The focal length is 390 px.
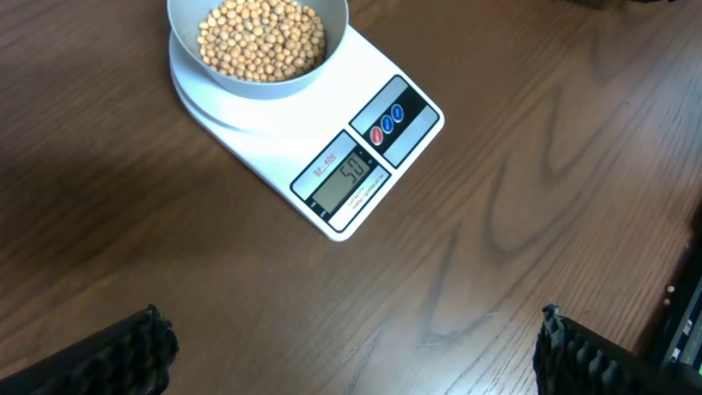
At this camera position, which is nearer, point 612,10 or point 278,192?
point 278,192

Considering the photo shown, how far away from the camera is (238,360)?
285 millimetres

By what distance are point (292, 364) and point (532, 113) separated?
31.9 cm

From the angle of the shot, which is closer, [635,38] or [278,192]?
[278,192]

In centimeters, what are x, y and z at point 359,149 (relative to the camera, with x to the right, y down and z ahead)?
(0.7, -4.0, 32.0)

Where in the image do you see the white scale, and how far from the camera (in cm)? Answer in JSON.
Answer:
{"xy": [272, 140], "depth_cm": 30.5}

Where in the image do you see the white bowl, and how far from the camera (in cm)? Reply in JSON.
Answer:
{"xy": [329, 13], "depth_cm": 29.6}

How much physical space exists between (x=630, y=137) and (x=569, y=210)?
116mm

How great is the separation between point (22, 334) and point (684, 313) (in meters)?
0.527

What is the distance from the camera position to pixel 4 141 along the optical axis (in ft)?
0.969

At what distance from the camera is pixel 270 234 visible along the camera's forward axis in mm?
311

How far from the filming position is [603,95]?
1.314 feet

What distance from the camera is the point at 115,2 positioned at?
337 mm

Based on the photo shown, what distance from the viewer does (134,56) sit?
328 mm

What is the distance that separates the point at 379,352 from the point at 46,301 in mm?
244

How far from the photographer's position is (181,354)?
280 millimetres

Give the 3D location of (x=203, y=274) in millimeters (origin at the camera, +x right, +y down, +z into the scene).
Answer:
(-111, 58, 295)

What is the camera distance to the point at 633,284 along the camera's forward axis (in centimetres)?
35.3

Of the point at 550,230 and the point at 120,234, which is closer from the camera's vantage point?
the point at 120,234

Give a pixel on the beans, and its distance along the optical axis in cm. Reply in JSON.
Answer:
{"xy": [262, 32], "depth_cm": 29.7}
